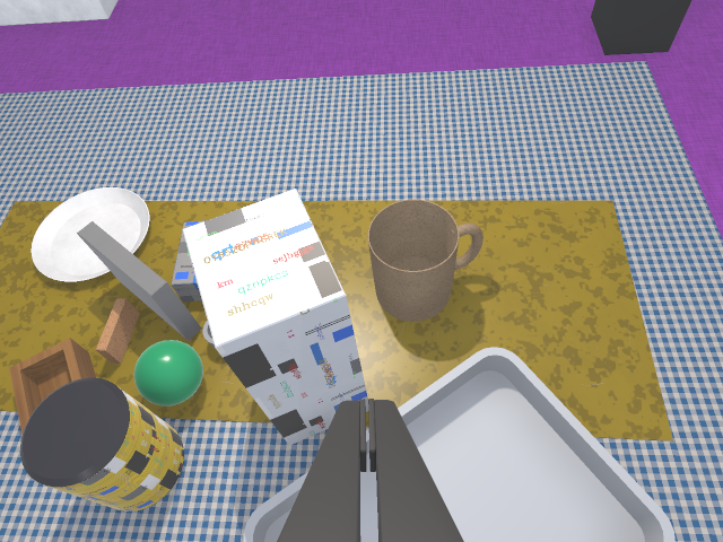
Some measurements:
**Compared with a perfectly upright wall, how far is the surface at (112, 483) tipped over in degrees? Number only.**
0

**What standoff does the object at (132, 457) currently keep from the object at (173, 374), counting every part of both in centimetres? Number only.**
0.8

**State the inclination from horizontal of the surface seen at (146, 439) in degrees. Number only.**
90

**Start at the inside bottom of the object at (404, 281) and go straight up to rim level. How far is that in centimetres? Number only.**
8.6

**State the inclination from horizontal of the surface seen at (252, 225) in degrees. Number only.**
0

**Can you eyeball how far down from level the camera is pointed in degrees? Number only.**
57

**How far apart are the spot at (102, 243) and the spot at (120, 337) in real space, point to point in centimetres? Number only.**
9.2

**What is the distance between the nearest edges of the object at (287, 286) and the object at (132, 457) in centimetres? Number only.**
8.4

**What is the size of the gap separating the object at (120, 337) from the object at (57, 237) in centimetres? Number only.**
5.2

